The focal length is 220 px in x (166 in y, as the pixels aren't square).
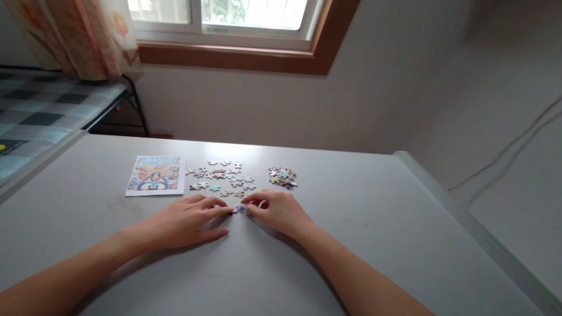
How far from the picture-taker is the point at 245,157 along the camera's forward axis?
0.520 m

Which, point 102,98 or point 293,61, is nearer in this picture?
point 102,98

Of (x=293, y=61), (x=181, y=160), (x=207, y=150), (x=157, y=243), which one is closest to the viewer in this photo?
(x=157, y=243)

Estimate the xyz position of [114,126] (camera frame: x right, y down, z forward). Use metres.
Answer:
(-0.735, -0.195, 0.908)

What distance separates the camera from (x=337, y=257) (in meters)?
0.276

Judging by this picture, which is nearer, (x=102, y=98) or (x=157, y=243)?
(x=157, y=243)

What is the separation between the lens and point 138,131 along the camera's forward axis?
1.104 metres

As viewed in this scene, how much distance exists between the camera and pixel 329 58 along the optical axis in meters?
1.193

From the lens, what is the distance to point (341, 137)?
1350 millimetres

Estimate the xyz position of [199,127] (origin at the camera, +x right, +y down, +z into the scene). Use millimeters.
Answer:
(-498, -249, 1357)

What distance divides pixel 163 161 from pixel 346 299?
443mm

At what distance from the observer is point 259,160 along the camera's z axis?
523 millimetres

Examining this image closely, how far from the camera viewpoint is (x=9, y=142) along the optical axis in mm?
534

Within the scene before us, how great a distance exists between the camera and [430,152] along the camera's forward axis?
1.428 meters

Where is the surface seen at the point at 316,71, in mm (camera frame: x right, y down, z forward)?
(149, -531, 1240)

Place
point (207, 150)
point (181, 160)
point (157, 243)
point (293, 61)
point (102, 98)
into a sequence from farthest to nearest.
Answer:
point (293, 61) → point (102, 98) → point (207, 150) → point (181, 160) → point (157, 243)

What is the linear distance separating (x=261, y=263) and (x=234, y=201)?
0.144 metres

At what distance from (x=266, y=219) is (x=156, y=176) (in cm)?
25.2

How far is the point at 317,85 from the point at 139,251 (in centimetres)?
124.1

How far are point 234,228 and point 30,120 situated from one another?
2.966 feet

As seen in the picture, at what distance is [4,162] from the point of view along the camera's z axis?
45.6 centimetres

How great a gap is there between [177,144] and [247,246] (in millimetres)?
375
